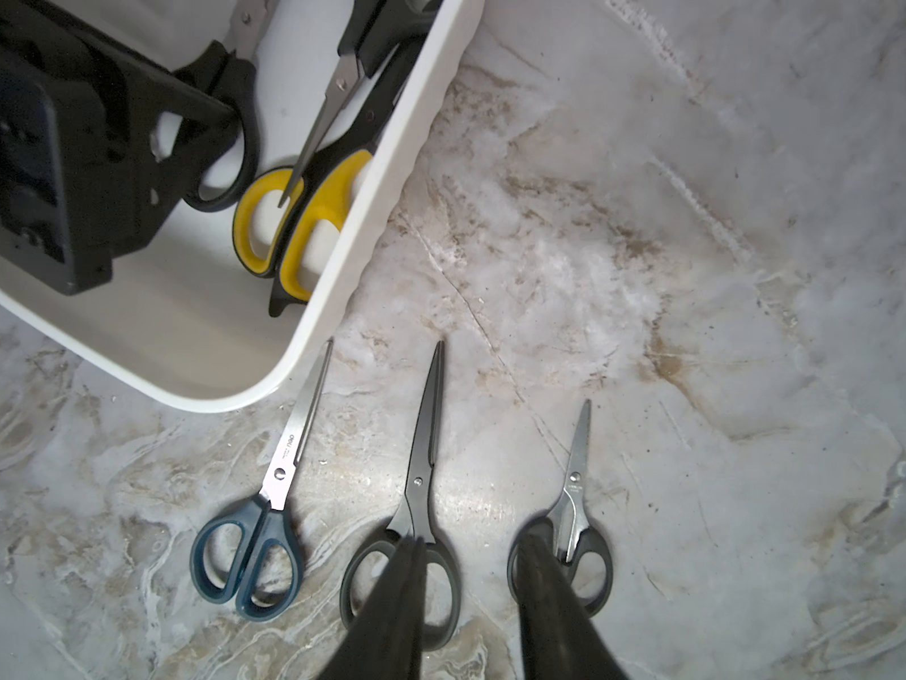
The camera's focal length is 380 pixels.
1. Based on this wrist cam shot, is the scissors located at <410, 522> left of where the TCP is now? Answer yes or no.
yes
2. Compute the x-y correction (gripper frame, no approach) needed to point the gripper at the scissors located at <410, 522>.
left by 1.5 in, then down by 4.0 in
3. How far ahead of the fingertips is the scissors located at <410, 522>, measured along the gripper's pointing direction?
roughly 3.6 in
